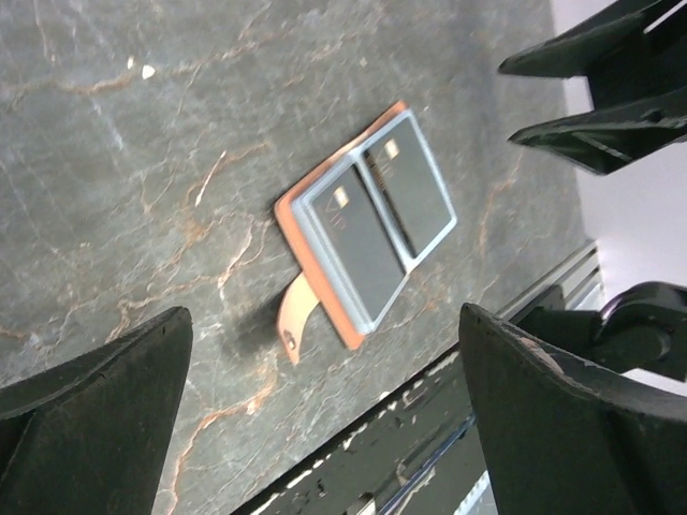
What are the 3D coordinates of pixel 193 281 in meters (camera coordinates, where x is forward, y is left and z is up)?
(0.213, 0.070, -0.011)

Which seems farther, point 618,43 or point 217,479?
point 618,43

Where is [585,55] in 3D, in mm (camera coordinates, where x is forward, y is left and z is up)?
(328, -169, 142)

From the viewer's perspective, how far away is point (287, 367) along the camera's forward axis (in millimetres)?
251

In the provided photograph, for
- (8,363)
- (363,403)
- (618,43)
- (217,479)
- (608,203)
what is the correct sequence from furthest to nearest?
(608,203) → (618,43) → (363,403) → (217,479) → (8,363)

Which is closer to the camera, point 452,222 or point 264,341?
point 264,341

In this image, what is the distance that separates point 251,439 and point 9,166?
16.0 centimetres

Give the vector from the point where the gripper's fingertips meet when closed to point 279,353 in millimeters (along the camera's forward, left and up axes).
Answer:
(99, 28, -33)

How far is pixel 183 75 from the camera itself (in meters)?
0.216

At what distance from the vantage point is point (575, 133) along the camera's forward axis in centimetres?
30.7

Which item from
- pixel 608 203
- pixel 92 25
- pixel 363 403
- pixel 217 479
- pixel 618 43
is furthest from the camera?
pixel 608 203

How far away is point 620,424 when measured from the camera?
6.8cm

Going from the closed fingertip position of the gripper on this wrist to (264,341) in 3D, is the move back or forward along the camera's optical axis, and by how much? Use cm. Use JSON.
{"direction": "forward", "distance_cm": 9.2}

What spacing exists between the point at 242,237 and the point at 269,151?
0.052 m

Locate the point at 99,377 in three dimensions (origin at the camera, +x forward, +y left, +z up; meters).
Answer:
(0.088, 0.047, -0.023)

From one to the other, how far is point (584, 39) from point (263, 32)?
0.214 m

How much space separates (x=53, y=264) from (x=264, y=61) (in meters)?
0.153

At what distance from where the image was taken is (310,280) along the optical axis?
26.3cm

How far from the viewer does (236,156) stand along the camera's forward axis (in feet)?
0.774

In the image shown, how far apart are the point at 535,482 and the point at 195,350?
0.519 ft

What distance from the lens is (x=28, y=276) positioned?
0.164m

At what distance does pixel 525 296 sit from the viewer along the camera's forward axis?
1.662 ft

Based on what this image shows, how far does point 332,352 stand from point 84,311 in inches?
5.61

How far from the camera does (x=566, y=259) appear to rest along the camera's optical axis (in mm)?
613

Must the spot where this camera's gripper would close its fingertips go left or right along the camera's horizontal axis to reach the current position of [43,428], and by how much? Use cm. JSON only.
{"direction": "left", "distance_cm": 4.0}

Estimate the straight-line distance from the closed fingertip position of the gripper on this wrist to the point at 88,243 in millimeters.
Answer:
102

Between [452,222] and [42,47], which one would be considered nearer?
[42,47]
